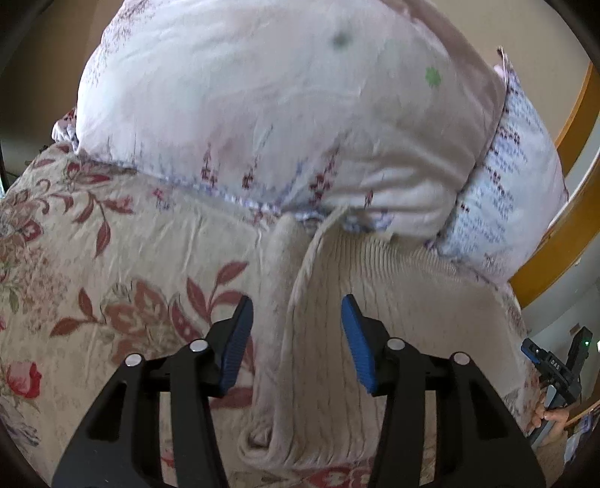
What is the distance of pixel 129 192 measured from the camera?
18.2cm

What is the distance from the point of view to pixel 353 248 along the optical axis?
0.254 m

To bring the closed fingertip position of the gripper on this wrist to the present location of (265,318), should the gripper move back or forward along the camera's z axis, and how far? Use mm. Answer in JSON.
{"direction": "forward", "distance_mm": 34}

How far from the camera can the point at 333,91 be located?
0.146 m

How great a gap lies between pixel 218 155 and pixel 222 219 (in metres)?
0.066

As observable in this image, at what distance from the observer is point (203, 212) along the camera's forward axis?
0.211 metres

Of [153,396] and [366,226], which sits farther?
[366,226]

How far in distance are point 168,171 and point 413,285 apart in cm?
30.9

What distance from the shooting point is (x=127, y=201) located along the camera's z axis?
175 millimetres

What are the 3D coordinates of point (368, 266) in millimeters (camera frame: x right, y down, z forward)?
(77, 23, 248)

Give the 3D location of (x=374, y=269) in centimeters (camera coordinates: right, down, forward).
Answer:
(8.6, 2.7, 25.0)

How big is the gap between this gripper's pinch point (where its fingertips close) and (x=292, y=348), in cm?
4.6

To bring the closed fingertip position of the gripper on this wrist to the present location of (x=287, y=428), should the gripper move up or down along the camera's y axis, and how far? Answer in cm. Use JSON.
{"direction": "down", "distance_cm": 8.2}

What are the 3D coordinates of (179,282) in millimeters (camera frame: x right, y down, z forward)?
(-92, 28, 158)

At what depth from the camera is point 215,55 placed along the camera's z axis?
121 millimetres

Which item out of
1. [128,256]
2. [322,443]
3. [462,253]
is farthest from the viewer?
[462,253]

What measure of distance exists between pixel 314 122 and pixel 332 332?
16.9cm

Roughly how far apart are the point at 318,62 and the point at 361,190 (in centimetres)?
13.0

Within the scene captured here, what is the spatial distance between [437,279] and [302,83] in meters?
0.316

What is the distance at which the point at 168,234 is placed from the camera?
17.8 centimetres

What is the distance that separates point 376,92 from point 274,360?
0.711 ft

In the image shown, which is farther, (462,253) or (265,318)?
(462,253)

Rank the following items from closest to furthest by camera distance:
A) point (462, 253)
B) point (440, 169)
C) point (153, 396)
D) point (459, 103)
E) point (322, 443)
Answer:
point (153, 396) → point (322, 443) → point (459, 103) → point (440, 169) → point (462, 253)

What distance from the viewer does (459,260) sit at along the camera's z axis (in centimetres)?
37.3

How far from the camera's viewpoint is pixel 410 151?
193 millimetres

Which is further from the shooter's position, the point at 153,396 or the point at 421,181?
the point at 421,181

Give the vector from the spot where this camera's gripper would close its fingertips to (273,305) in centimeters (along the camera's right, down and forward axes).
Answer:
(-1.9, 1.1, 4.1)
